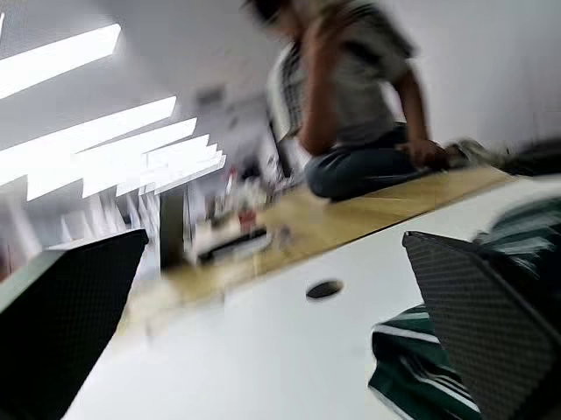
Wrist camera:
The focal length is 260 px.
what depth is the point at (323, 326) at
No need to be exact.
26 centimeters, roughly.

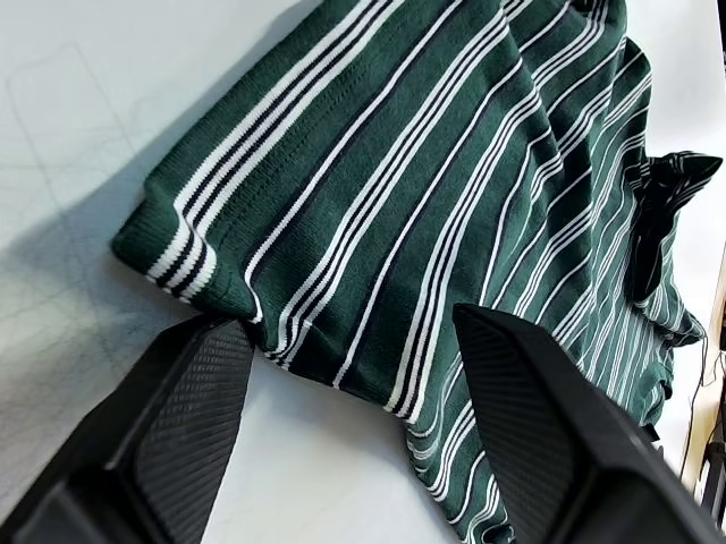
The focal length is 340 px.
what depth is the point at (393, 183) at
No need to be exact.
11 centimeters, roughly.

